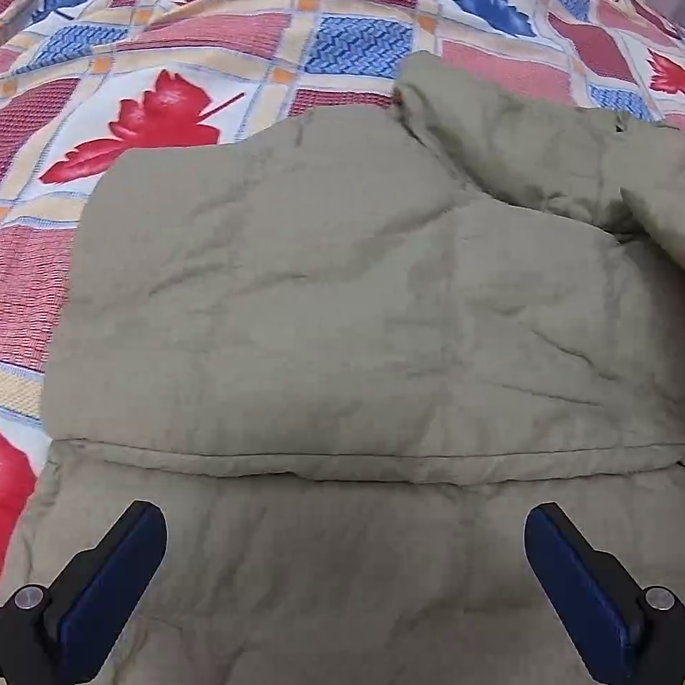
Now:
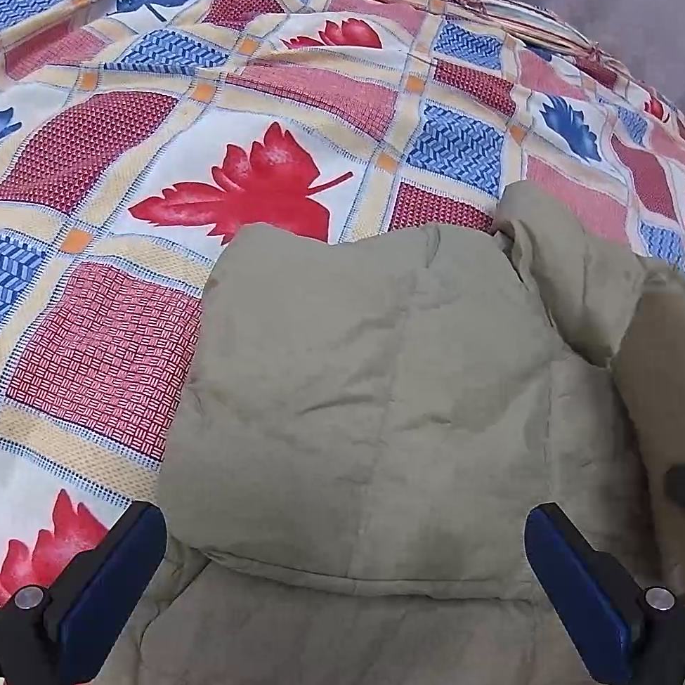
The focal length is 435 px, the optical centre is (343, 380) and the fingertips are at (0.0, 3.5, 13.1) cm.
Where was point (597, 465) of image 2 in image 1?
[530, 308]
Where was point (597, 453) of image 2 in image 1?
[529, 295]
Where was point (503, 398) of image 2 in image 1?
[378, 245]
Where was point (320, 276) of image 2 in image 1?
[177, 177]
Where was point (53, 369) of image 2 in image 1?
out of view
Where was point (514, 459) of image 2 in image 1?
[395, 305]
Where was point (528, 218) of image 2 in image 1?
[416, 80]
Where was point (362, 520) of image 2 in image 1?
[205, 390]
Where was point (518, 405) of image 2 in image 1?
[400, 251]
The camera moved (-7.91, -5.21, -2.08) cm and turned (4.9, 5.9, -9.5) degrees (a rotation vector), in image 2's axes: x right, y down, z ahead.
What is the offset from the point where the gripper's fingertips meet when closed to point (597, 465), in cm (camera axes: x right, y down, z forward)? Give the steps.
In image 1: (530, 308)
Lens distortion: too large to triangulate
Depth by eye ~ 22.1 cm
Right of the camera ~ 15.0 cm
Down from the camera ~ 5.0 cm
From the fingertips = (right, down, depth) - fingertips = (15.0, 5.0, 22.1) - (0.0, 3.5, 13.1) = (15.0, 1.5, 9.0) cm
Between the fingers? no
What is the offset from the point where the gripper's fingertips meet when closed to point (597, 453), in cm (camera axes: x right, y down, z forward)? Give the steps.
In image 1: (529, 295)
Lens distortion: too large to triangulate
Depth by eye ~ 22.4 cm
Right of the camera ~ 15.1 cm
Down from the camera ~ 4.3 cm
From the fingertips = (right, down, depth) - fingertips = (15.1, 4.3, 22.4) - (0.0, 3.5, 13.1) = (15.1, 0.8, 9.3) cm
Between the fingers? no
